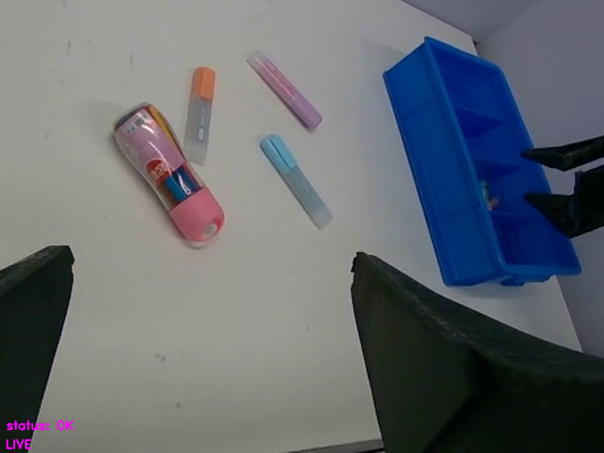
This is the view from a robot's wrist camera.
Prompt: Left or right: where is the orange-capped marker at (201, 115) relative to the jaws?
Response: Left

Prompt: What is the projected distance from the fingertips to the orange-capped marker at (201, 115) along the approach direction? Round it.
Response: 33 centimetres

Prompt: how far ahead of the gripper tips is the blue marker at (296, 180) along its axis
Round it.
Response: 31 centimetres

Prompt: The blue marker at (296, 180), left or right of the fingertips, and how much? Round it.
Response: 8 centimetres right

